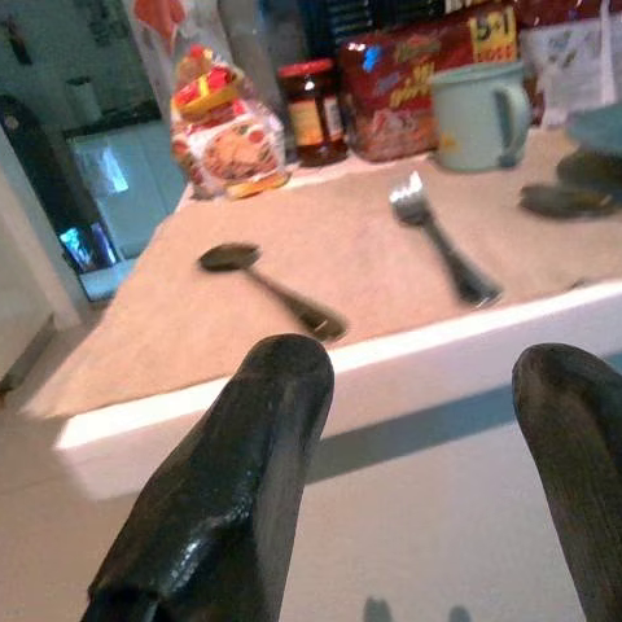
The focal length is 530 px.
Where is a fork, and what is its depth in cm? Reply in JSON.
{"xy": [476, 288], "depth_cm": 27.1}
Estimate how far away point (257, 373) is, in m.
0.084
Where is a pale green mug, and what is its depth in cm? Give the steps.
Position in the image: (478, 100)
Opposite edges: (437, 120), (530, 112)
Apparent span = sqrt((530 - 437)**2 + (120 - 112)**2) = 93 px
Physical span ~ 7.7 cm
Distance from the camera = focal length * physical span / apparent span = 530 * 7.7 / 93 = 43.9 cm
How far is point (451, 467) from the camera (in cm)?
29.2
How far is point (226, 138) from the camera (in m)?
0.507
